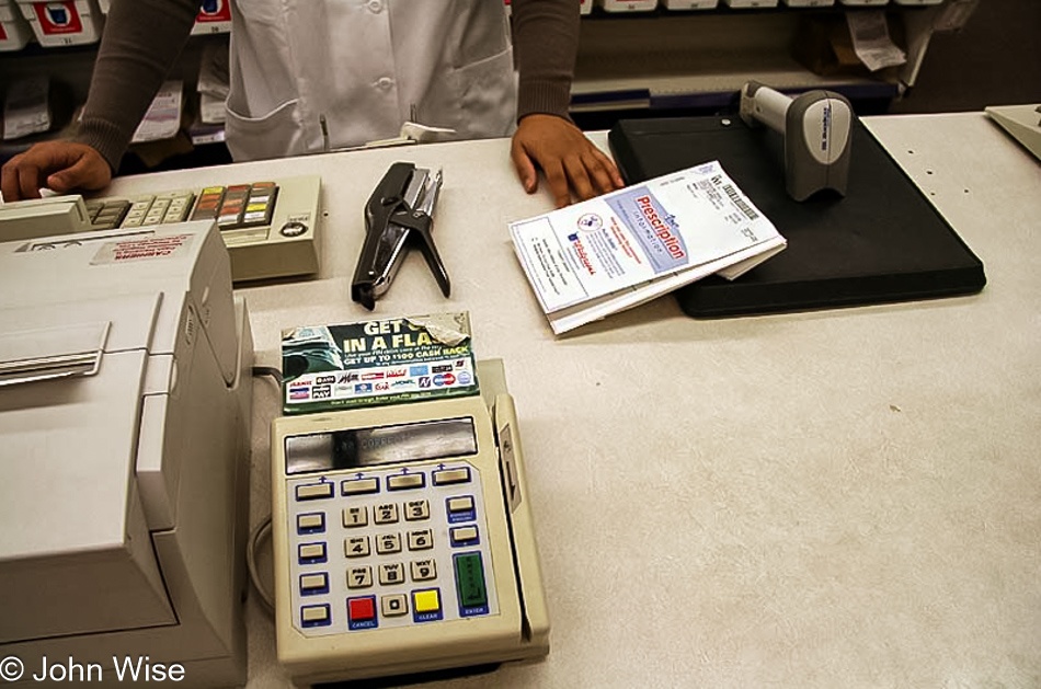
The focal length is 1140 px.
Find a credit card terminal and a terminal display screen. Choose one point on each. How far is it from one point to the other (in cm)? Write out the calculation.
Credit card terminal: pixel (404, 539), depth ≈ 71.1 cm
Terminal display screen: pixel (379, 446), depth ≈ 74.6 cm
Offset in the image plane ≈ 5.9 cm
Depth offset = 74.6 − 71.1 = 3.5 cm
Total distance = √(offset in the image plane² + depth offset²) = √(5.9² + 3.5²) = 6.9 cm
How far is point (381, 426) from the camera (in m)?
0.756
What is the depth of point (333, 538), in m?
0.712
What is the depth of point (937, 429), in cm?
86.1
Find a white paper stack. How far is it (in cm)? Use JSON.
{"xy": [641, 244], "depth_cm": 96.5}
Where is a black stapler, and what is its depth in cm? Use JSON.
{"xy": [398, 230], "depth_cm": 100.4}
